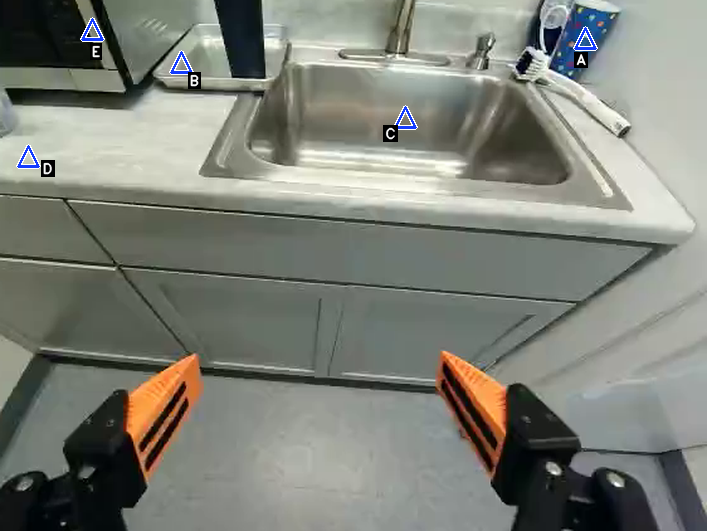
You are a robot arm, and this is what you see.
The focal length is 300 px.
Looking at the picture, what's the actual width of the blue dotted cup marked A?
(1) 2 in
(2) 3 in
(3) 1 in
(2)
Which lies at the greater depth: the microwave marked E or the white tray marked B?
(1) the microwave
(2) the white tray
(2)
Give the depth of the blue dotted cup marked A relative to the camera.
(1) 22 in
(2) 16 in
(1)
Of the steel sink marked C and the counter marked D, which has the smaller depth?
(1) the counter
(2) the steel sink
(1)
